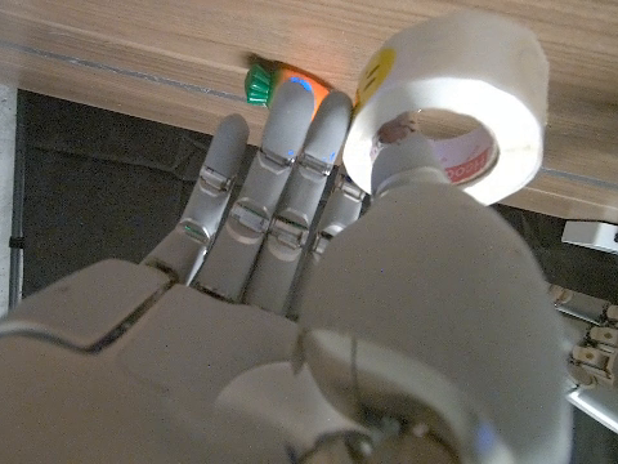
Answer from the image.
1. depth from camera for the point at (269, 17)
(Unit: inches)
8.0 in
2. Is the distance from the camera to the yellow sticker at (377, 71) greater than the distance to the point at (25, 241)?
no
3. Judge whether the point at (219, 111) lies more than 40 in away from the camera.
no
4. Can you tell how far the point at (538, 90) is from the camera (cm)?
9.5 cm
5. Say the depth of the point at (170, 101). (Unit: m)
0.438 m
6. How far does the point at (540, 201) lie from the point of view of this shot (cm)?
57.9 cm
